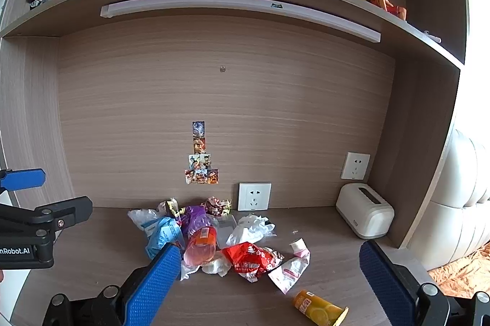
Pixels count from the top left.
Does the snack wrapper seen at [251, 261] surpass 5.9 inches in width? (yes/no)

No.

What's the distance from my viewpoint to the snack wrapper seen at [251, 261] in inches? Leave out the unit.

15.2

